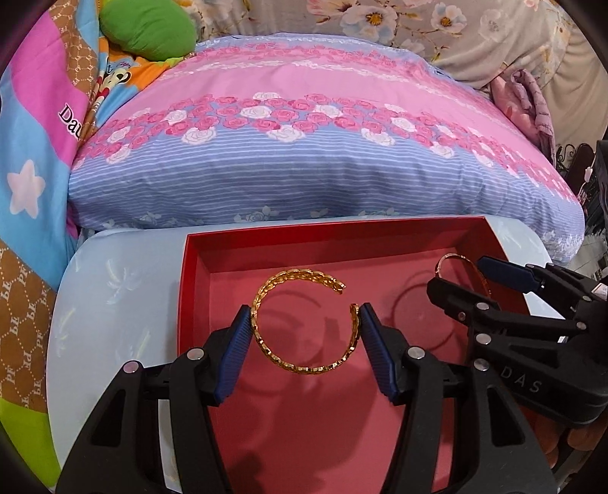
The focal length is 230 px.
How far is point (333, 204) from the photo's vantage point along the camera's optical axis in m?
0.245

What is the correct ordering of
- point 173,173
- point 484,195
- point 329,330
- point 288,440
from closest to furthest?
1. point 288,440
2. point 329,330
3. point 173,173
4. point 484,195

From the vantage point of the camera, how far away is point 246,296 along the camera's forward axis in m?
0.160

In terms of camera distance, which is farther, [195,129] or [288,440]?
[195,129]

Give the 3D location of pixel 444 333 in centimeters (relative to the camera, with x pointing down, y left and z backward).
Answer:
(7.0, -11.3, -15.5)

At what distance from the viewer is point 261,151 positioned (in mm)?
203

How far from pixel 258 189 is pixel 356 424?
0.699 feet

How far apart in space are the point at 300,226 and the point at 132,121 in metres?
0.309

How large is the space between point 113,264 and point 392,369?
0.755ft

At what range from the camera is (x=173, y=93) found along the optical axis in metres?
0.275

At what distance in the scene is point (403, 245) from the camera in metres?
0.177

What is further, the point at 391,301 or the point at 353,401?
the point at 391,301

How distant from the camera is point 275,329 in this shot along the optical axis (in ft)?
0.494

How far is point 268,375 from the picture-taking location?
13.4 centimetres

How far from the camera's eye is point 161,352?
13.3cm

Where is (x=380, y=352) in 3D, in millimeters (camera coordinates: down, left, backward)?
(40, -29, -78)

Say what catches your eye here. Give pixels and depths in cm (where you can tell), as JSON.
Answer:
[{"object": "open gold braided cuff", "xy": [300, 364]}, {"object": "pale blue table", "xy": [114, 303], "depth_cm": 14.4}, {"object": "red tray", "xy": [197, 273], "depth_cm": 13.8}]

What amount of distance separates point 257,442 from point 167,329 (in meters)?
0.102
